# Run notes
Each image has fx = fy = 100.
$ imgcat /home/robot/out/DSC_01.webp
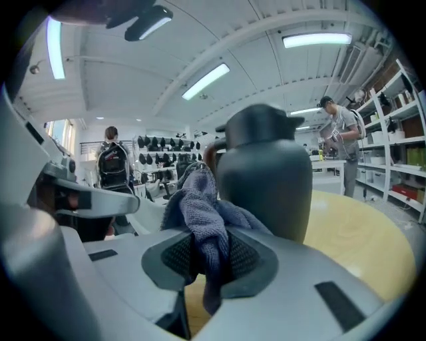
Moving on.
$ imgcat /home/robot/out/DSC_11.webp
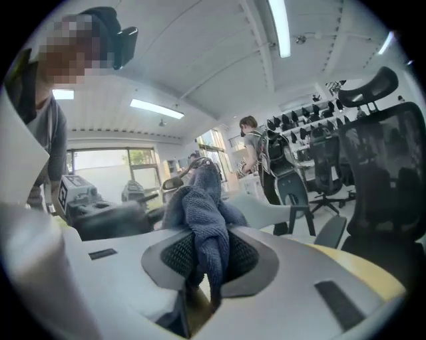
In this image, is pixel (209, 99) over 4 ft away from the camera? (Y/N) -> Y
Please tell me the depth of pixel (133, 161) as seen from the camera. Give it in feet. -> 8.9 ft
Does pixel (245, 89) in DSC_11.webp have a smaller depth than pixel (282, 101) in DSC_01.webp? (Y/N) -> Y
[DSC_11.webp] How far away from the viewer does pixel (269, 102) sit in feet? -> 8.1 ft
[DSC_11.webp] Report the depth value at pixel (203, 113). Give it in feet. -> 8.5 ft
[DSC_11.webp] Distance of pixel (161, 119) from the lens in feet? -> 7.9 ft
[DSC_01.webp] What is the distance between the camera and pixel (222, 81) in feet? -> 6.3 ft
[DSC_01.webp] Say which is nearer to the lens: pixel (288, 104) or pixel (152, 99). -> pixel (152, 99)
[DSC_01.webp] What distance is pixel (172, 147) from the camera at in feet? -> 9.1 ft
